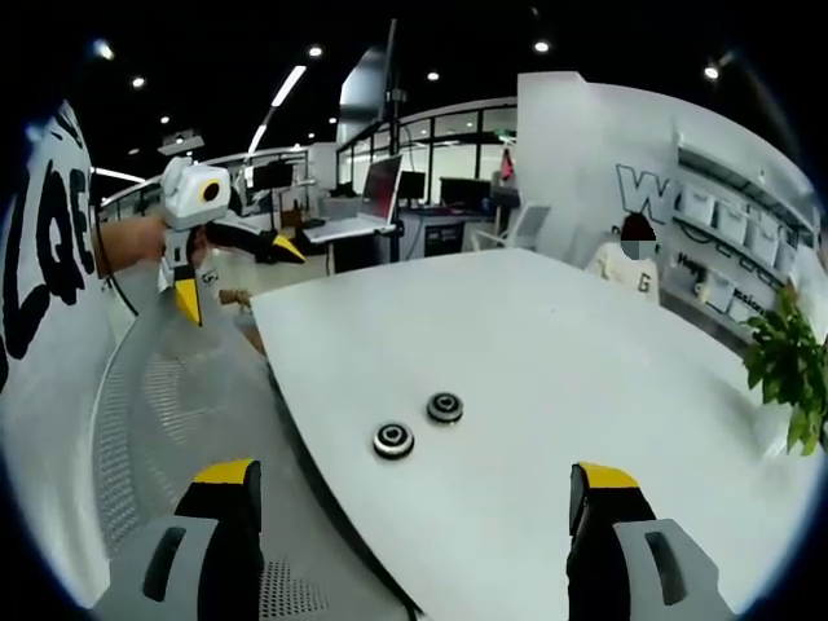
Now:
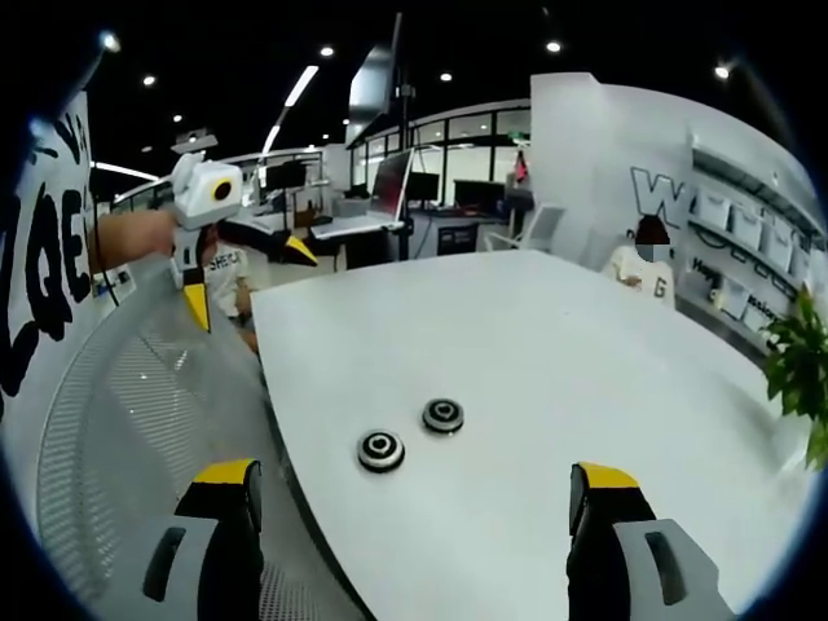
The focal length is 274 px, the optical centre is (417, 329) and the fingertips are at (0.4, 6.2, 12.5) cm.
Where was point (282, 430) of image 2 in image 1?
[298, 424]
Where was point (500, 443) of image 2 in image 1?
[496, 432]
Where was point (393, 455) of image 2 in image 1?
[404, 444]
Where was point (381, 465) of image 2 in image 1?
[393, 452]
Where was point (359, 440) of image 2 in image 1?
[373, 430]
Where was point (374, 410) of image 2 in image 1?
[380, 405]
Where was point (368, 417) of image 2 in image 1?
[375, 410]
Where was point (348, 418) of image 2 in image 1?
[357, 411]
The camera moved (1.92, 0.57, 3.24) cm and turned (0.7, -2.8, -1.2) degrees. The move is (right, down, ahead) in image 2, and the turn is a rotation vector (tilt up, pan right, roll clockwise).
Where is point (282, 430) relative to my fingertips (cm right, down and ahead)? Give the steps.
In image 1: (298, 424)
Lens distortion: too large to triangulate
Depth ≈ 25.3 cm
Right of the camera ≈ -14.3 cm
Down from the camera ≈ 10.7 cm
From the fingertips = (right, down, depth) - fingertips = (-14.3, 10.7, 25.3) - (0.4, 6.2, 12.5) = (-14.7, 4.5, 12.8) cm
Between the fingers? no
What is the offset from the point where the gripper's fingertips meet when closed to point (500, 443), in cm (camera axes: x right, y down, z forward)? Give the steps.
In image 1: (496, 432)
Lens distortion: small
Corrected for the turn = (496, 432) rotated by (-0.7, 2.8, 1.2) degrees = (509, 439)
Disparity in x = 509 - 500 = 9 px, too small to triangulate
Depth ≈ 25.8 cm
Right of the camera ≈ 8.6 cm
Down from the camera ≈ 11.8 cm
From the fingertips = (right, down, depth) - fingertips = (8.6, 11.8, 25.8) - (0.4, 6.2, 12.5) = (8.2, 5.6, 13.3) cm
Between the fingers? no
